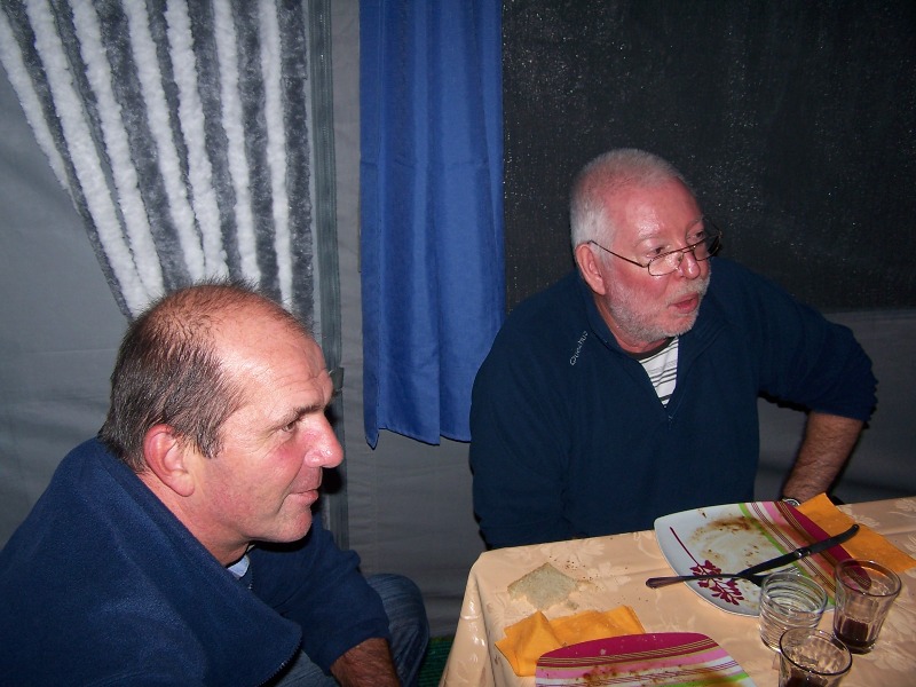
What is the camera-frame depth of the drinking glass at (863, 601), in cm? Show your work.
Opposite edges: (865, 560), (865, 653)
Physical size across the line of sight ≈ 10.4 cm
Size in pixels = 653 − 560 = 93 px
Focal length ≈ 1000 px
Distance from the camera = focal length × physical size ÷ size in pixels = 1000 × 10.4 ÷ 93 = 111.8 cm
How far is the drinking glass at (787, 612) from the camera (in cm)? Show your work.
Opposite edges: (778, 572), (778, 650)
Physical size across the line of sight ≈ 8.7 cm
Size in pixels = 650 − 572 = 78 px
Distance from the camera = focal length × physical size ÷ size in pixels = 1000 × 8.7 ÷ 78 = 111.5 cm
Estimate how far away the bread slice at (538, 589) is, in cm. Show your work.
Opposite edges: (507, 588), (578, 585)
Physical size across the line of sight ≈ 8.3 cm
Size in pixels = √((578 − 507)² + (588 − 585)²) = 71 px
Distance from the camera = focal length × physical size ÷ size in pixels = 1000 × 8.3 ÷ 71 = 116.9 cm
